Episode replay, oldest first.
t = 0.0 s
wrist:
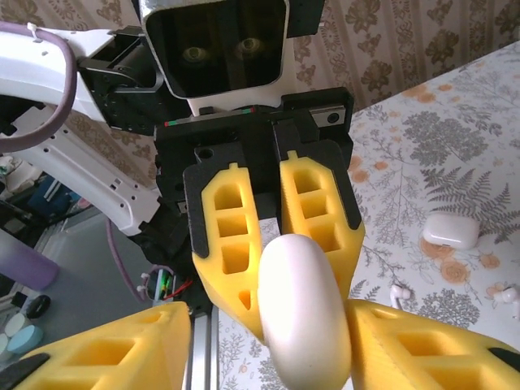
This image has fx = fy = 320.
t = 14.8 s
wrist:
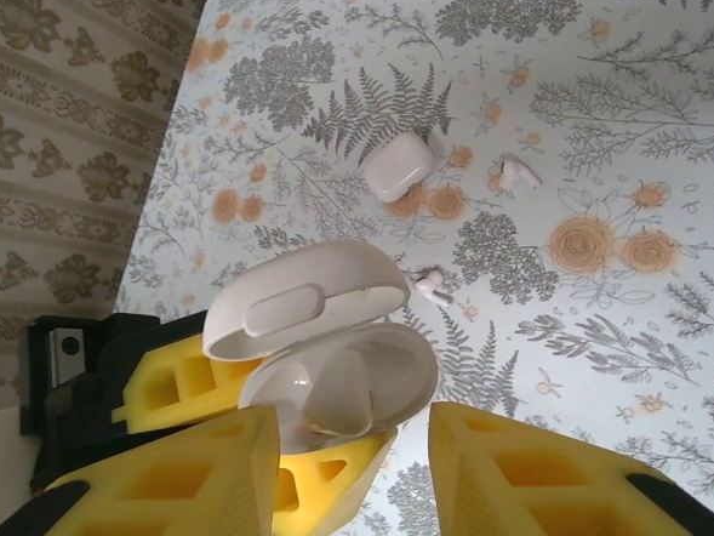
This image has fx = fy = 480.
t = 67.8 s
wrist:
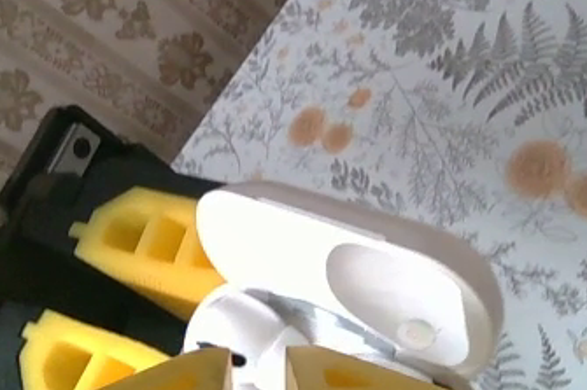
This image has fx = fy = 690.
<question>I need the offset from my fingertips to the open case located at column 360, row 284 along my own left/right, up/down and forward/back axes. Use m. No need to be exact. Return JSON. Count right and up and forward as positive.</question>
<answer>{"right_m": 0.02, "up_m": 0.00, "forward_m": 0.02}</answer>
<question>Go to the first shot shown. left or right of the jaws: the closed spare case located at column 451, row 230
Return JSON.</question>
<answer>{"answer": "right"}</answer>
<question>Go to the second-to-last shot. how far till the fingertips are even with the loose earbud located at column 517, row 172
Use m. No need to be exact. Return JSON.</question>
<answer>{"answer_m": 0.27}</answer>
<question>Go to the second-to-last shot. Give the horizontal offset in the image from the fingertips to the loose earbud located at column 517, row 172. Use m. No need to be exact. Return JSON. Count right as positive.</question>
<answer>{"right_m": 0.13}</answer>
